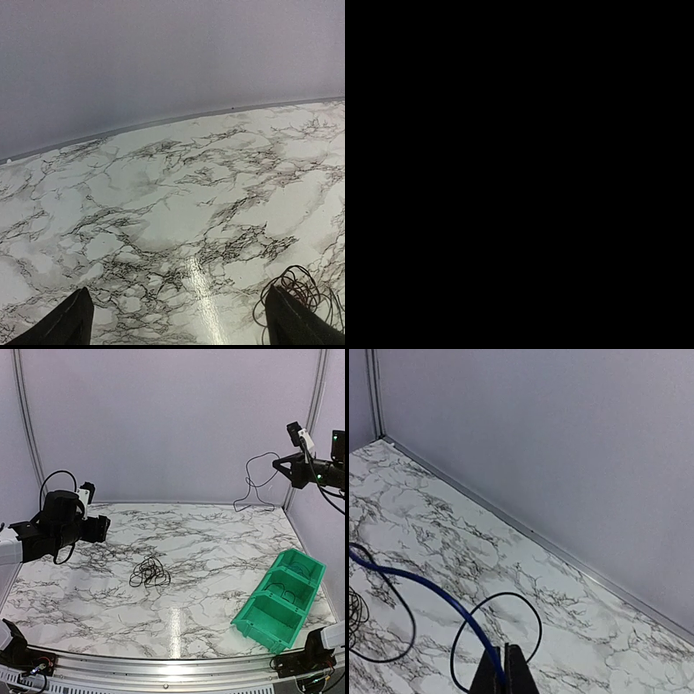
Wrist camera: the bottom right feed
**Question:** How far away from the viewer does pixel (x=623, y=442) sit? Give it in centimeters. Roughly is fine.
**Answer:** 46 cm

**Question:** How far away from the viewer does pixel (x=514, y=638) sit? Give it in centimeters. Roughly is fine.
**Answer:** 50 cm

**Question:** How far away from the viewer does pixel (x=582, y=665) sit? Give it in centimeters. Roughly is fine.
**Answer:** 48 cm

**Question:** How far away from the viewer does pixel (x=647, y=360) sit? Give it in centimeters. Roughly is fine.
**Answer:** 36 cm

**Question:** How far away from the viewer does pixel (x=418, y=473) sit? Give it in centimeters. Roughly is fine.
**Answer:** 79 cm

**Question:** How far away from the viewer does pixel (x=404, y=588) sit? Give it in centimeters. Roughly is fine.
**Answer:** 54 cm

